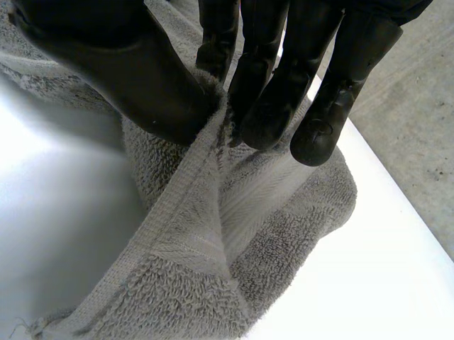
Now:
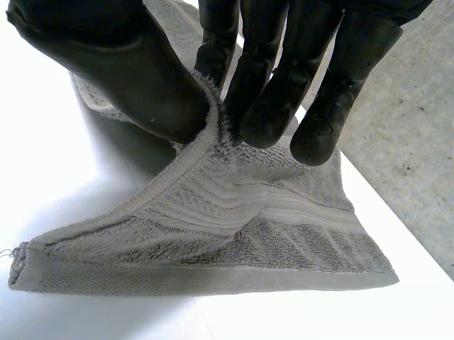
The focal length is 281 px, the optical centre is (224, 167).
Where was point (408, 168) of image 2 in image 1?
[441, 173]
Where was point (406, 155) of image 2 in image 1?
[441, 159]
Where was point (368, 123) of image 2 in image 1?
[403, 123]
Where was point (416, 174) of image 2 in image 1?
[449, 180]
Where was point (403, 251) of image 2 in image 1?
[428, 255]
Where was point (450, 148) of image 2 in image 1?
out of view
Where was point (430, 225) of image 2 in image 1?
out of view
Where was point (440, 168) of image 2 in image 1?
out of view
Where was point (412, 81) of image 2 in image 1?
out of view
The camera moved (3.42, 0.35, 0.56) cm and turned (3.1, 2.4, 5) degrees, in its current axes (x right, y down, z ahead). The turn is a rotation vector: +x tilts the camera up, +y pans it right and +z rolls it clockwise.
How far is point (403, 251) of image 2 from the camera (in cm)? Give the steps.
Match in image 1: (428, 255)
Lens distortion: small
With the camera's turn undone = (428, 255) rotated by (-3.1, -2.4, -5) degrees = (421, 252)
Parallax in x = 421 - 403 = 18 px
Pixels from centre = 421 - 224 = 197 px
Depth = (focal length * move right - pixels from centre * move ahead) / parallax = (281 * 3.42 - 197 * 0.56) / 18 = (961.02 - 110.32) / 18 = 850.7 / 18 = 47.3 cm
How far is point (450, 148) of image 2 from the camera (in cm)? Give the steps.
Match in image 1: out of view, so can't triangulate
Depth by eye ~ 51.0 cm
